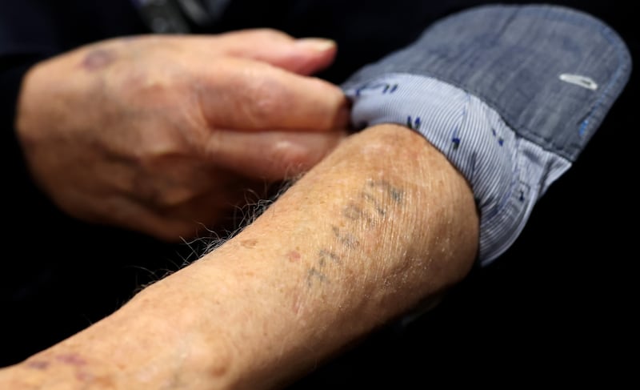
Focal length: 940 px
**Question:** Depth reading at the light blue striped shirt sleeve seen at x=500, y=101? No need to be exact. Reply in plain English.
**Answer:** I'd estimate 467 millimeters.

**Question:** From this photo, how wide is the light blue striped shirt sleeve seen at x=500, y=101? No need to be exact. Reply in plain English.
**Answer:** About 140 millimeters, judging by the image.

